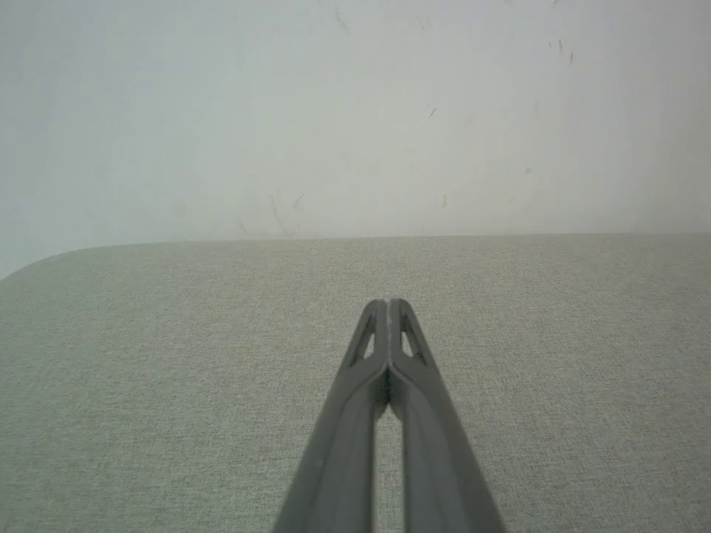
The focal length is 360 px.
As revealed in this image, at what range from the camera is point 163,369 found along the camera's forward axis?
27.1 centimetres

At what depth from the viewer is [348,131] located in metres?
0.514

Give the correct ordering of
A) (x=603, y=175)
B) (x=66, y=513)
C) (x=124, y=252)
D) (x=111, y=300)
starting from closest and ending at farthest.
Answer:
1. (x=66, y=513)
2. (x=111, y=300)
3. (x=124, y=252)
4. (x=603, y=175)

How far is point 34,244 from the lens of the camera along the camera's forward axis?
639 mm

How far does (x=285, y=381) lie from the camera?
0.248 metres

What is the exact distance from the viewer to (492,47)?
0.442 m

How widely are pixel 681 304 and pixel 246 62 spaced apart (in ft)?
1.772

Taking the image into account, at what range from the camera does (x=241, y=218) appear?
600mm

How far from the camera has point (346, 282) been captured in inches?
13.61

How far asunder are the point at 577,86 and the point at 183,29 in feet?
1.697

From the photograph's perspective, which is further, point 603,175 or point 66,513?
point 603,175

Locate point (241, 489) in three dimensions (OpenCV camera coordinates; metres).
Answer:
(-0.057, 0.114, 0.194)

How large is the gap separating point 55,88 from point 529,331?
642 millimetres

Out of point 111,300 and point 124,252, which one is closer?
point 111,300

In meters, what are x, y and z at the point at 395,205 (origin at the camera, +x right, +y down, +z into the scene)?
(0.064, -0.097, 0.575)

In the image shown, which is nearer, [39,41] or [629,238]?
[629,238]

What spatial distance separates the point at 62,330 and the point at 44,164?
0.376 m

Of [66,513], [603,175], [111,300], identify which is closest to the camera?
[66,513]

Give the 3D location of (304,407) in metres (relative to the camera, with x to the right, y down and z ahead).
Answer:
(-0.030, 0.086, 0.229)

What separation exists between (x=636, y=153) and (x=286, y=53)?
0.532 metres

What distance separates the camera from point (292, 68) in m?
0.472

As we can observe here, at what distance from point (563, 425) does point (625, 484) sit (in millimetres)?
40

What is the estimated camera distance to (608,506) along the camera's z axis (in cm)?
16.5
